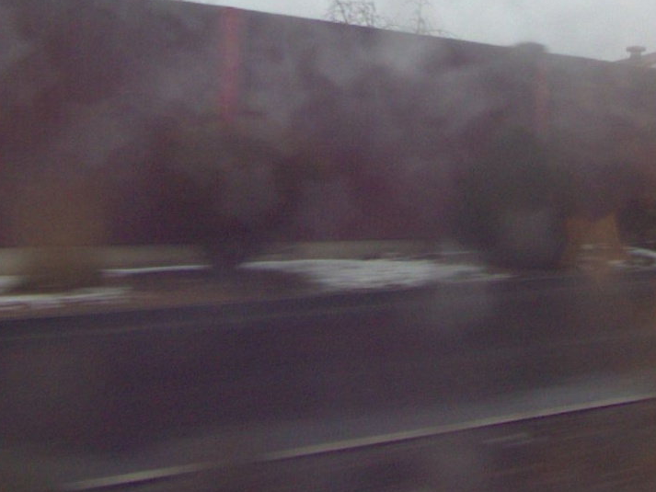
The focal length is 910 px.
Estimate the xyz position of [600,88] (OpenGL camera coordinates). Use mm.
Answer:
(4841, 2697, -16081)

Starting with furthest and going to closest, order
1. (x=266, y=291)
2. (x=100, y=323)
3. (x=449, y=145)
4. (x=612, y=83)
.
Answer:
1. (x=612, y=83)
2. (x=449, y=145)
3. (x=266, y=291)
4. (x=100, y=323)

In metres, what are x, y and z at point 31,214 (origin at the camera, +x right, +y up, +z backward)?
(-3.12, 0.32, -9.43)

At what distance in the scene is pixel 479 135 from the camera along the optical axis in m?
14.4

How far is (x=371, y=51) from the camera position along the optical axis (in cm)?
1311

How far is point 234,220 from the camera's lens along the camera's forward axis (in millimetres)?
10232

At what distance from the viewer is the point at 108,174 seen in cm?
1104

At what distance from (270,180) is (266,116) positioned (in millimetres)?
771

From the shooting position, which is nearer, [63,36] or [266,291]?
[266,291]

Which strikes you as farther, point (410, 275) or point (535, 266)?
point (535, 266)

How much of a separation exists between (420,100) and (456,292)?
386 cm

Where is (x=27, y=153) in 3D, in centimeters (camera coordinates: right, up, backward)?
(-353, 105, -1050)

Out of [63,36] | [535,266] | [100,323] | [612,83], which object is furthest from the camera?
[612,83]

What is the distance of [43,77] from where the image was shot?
10.5 m

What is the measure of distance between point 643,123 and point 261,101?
27.6 feet

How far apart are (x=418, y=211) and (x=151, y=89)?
15.4 ft

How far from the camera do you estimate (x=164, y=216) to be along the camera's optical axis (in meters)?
10.8

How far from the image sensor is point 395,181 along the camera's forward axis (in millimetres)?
13561

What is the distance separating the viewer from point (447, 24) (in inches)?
539

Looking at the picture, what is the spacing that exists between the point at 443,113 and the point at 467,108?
1.77ft

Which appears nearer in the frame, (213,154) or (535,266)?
(213,154)

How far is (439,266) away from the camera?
11.7 m

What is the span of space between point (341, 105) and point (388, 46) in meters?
1.22
